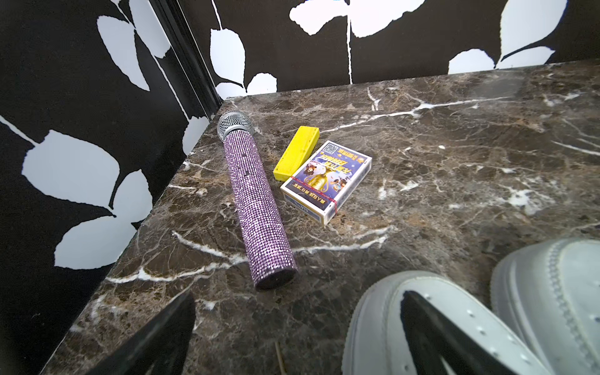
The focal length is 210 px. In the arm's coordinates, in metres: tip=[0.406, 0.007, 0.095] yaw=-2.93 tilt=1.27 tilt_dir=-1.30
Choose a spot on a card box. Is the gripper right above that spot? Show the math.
Card box: at (326, 181)
Where the gripper would land: (314, 341)
Gap right in the picture ≈ 0.024 m
Gap up in the picture ≈ 0.127 m
Picture right, in the arm's axes = (cos(yaw), sin(yaw)) = (cos(-2.93), sin(-2.93)) = (-0.978, -0.210)
Picture up, in the arm's axes = (-sin(yaw), cos(yaw)) = (0.210, -0.978)
Move = gap right · picture right + gap up · picture up = 0.024 · (-0.978, -0.210) + 0.127 · (0.210, -0.978) = (0.003, -0.129) m
Target = tip + move = (0.406, 0.007) + (0.003, -0.129) = (0.409, -0.122) m
Distance to move = √(0.003² + (-0.129)²) = 0.129 m
Lined up (within 0.02 m)? 0.129 ≥ 0.02, so no
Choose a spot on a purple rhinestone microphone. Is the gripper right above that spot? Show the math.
Purple rhinestone microphone: at (256, 207)
Where the gripper would land: (314, 341)
Gap right in the picture ≈ -0.044 m
Gap up in the picture ≈ 0.093 m
Picture right, in the arm's axes = (cos(yaw), sin(yaw)) = (cos(-2.93), sin(-2.93)) = (-0.978, -0.210)
Picture up, in the arm's axes = (-sin(yaw), cos(yaw)) = (0.210, -0.978)
Move = gap right · picture right + gap up · picture up = -0.044 · (-0.978, -0.210) + 0.093 · (0.210, -0.978) = (0.063, -0.082) m
Target = tip + move = (0.406, 0.007) + (0.063, -0.082) = (0.469, -0.075) m
Distance to move = √(0.063² + (-0.082)²) = 0.103 m
Lined up (within 0.02 m)? 0.103 ≥ 0.02, so no
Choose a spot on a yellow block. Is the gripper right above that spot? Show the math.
Yellow block: at (297, 152)
Where the gripper would land: (314, 341)
Gap right in the picture ≈ -0.007 m
Gap up in the picture ≈ 0.186 m
Picture right, in the arm's axes = (cos(yaw), sin(yaw)) = (cos(-2.93), sin(-2.93)) = (-0.978, -0.210)
Picture up, in the arm's axes = (-sin(yaw), cos(yaw)) = (0.210, -0.978)
Move = gap right · picture right + gap up · picture up = -0.007 · (-0.978, -0.210) + 0.186 · (0.210, -0.978) = (0.046, -0.180) m
Target = tip + move = (0.406, 0.007) + (0.046, -0.180) = (0.452, -0.173) m
Distance to move = √(0.046² + (-0.180)²) = 0.186 m
Lined up (within 0.02 m)? 0.186 ≥ 0.02, so no
